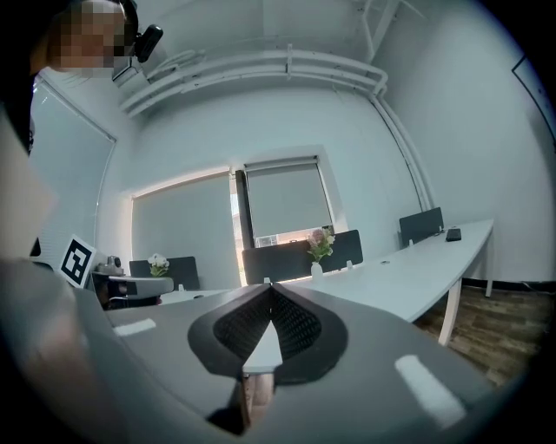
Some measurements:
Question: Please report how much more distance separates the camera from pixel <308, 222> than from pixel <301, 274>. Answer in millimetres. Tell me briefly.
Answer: Depth-wise, pixel <308, 222> exceeds pixel <301, 274> by 326 mm.

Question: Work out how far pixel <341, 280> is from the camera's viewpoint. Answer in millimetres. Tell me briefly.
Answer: Relative to the camera, pixel <341, 280> sits at a depth of 633 mm.

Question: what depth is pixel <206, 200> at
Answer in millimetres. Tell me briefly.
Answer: Pixel <206, 200> is at a depth of 1054 mm.

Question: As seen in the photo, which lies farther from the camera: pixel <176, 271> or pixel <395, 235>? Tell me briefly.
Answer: Out of pixel <176, 271> and pixel <395, 235>, the one further from the camera is pixel <395, 235>.

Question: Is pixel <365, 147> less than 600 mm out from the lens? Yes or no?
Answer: no

